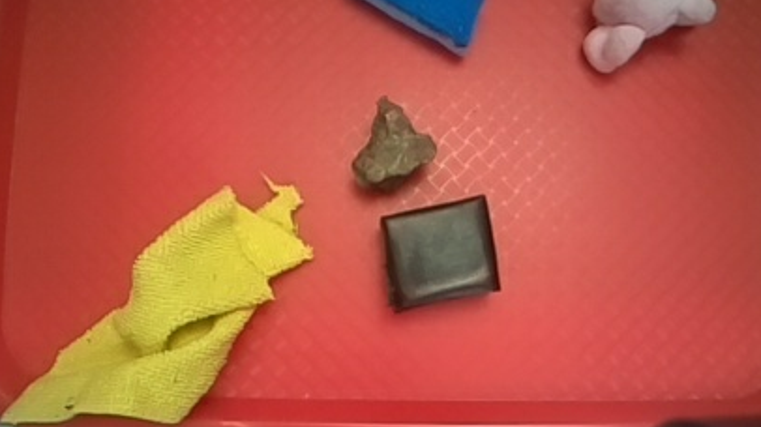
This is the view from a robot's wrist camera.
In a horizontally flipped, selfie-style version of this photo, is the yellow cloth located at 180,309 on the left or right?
Right

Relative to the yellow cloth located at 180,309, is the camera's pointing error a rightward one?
Yes

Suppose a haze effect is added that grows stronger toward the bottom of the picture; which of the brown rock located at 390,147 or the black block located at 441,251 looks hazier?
The black block

